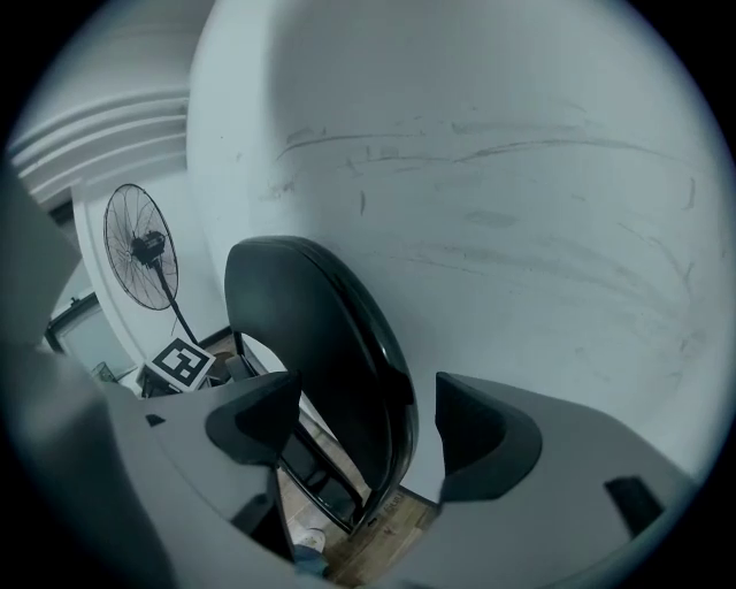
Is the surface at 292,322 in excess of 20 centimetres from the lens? No
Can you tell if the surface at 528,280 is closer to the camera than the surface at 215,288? Yes
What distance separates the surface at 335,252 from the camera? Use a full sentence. The surface at 335,252 is at a depth of 13.5 centimetres.
